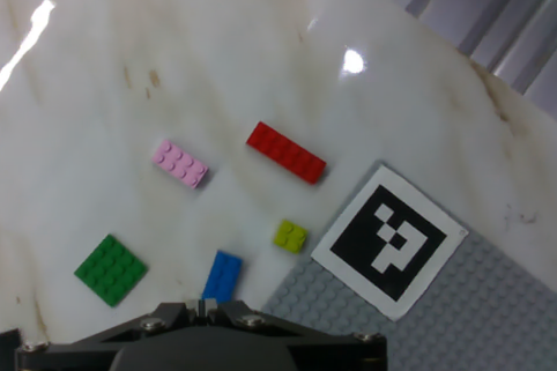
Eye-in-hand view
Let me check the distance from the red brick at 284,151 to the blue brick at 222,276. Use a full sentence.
As the crow flies, the red brick at 284,151 to the blue brick at 222,276 is 8.4cm.
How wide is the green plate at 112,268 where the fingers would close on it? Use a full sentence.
To fit around the green plate at 112,268, the fingers should spread 3.2cm.
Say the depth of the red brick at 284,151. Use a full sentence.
The camera's distance to the red brick at 284,151 comes out to 31.4cm.
